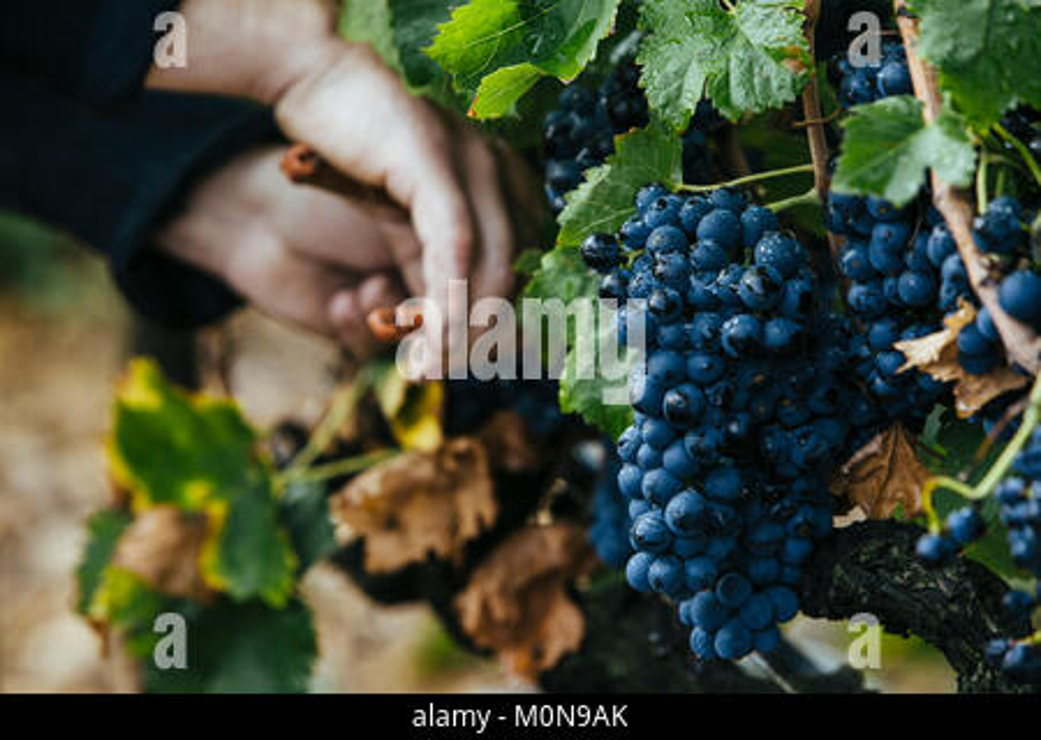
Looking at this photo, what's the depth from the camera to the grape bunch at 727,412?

56.9 centimetres

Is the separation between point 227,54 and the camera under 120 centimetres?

yes

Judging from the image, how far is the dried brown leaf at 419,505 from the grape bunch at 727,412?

26.7 centimetres

